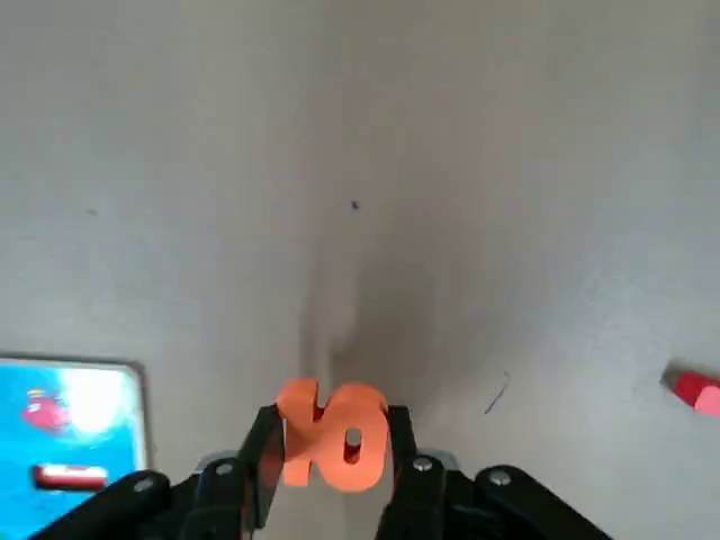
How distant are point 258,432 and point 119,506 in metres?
0.040

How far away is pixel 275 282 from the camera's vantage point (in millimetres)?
175

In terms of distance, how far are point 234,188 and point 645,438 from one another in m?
0.199

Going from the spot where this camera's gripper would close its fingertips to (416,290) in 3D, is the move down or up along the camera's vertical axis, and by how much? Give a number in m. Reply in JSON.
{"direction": "up", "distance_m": 0.047}

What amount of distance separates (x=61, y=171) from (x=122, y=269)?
44mm

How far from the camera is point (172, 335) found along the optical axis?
0.181 metres

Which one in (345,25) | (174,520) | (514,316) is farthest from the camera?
(514,316)

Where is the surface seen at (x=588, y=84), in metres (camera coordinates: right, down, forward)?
(0.082, -0.067, 0.155)

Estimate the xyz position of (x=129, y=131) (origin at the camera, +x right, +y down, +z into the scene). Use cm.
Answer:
(-8.8, -5.4, 16.4)

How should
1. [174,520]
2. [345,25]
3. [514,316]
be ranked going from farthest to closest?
[514,316]
[345,25]
[174,520]

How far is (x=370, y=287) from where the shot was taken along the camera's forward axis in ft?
0.570

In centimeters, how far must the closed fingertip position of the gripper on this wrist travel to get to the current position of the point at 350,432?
2.3

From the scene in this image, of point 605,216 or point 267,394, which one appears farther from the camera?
point 267,394

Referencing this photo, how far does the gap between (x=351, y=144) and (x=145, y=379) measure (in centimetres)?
13.2

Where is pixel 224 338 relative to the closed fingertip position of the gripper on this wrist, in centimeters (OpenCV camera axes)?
(-4.8, -2.7, 2.5)

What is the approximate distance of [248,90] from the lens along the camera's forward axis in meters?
0.160

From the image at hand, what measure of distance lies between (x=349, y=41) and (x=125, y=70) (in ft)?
0.273

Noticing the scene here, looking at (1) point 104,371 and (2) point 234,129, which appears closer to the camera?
(2) point 234,129

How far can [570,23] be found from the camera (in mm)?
151

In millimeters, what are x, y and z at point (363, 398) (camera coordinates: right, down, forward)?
(1, 43, 148)

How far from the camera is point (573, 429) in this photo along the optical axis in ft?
0.603

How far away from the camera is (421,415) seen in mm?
185

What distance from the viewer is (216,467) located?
10.7 cm

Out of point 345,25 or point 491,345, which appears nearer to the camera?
point 345,25

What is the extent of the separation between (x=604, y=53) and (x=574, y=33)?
13 mm

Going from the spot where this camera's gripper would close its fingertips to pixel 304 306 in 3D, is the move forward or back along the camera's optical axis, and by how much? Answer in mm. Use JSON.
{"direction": "forward", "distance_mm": 21}

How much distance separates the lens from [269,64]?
0.157 m
